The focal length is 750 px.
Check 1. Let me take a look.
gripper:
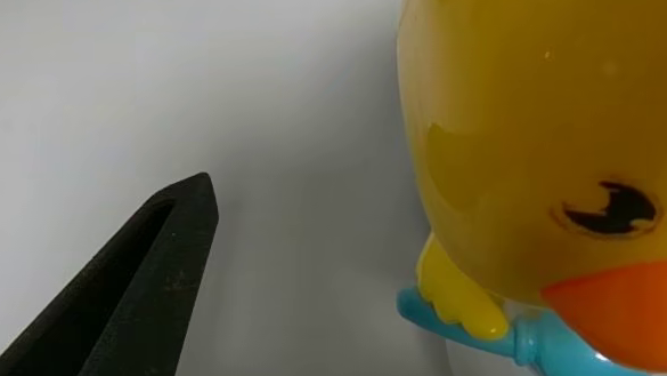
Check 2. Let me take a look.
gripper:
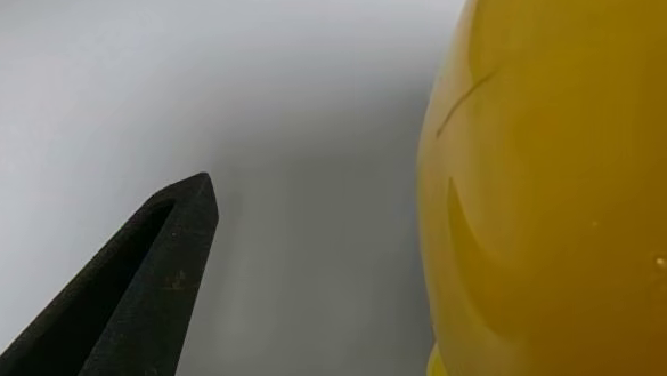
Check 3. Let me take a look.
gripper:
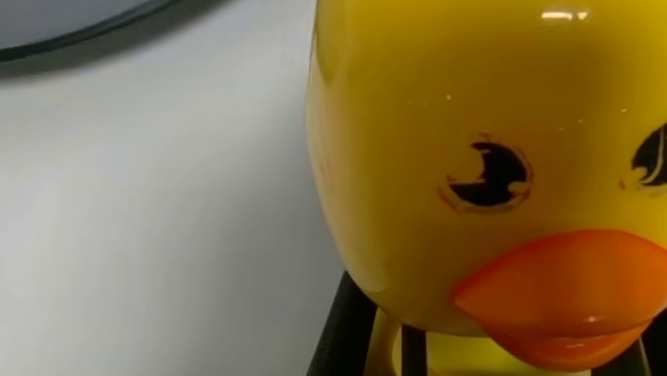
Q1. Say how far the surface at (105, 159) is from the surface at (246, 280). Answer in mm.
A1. 55

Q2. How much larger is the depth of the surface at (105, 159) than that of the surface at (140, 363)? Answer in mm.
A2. 30

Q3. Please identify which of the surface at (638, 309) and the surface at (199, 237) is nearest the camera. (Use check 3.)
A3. surface at (638, 309)

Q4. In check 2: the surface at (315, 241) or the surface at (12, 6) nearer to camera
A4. surface at (315, 241)

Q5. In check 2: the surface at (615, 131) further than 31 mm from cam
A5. Yes.

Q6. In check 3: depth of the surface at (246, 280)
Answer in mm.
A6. 187

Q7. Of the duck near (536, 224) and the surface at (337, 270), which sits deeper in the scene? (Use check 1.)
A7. surface at (337, 270)

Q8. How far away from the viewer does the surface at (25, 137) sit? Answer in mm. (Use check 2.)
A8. 180

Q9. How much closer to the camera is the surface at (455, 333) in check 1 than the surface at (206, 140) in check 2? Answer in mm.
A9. 73

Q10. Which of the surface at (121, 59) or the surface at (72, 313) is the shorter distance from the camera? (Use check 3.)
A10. surface at (72, 313)

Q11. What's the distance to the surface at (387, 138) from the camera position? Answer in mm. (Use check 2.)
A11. 169

